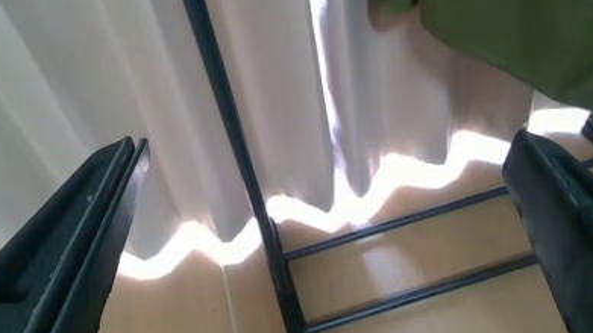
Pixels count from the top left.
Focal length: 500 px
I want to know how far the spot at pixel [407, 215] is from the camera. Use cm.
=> It's 98.2 centimetres away.
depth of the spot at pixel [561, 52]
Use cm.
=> I'd estimate 56.3 centimetres.
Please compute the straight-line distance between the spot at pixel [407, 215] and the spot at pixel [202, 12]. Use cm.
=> About 65.0 centimetres.
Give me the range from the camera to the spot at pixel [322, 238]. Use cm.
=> That's 98.3 centimetres.
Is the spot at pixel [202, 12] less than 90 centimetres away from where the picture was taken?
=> Yes.
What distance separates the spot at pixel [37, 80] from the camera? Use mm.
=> Roughly 668 millimetres.
